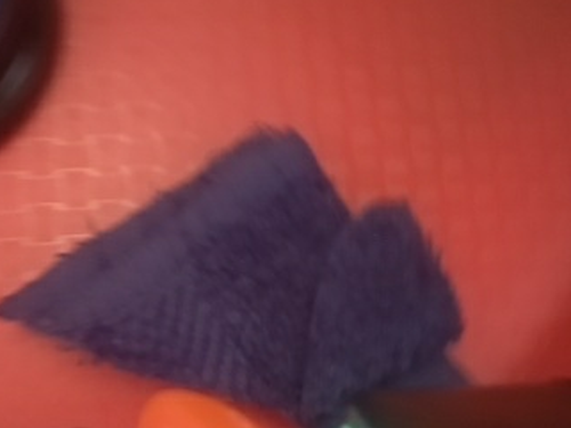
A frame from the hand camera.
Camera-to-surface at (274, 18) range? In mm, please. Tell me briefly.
159 millimeters, roughly.

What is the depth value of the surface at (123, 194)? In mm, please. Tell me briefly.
143 millimeters.

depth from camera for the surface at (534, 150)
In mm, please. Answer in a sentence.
The camera is 167 millimeters from the surface at (534, 150).

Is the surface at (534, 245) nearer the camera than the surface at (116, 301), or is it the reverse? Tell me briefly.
The surface at (116, 301).

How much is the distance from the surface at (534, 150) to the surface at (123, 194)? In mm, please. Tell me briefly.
Approximately 111 millimeters.

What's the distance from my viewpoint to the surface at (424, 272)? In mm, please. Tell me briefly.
Estimated at 148 millimeters.

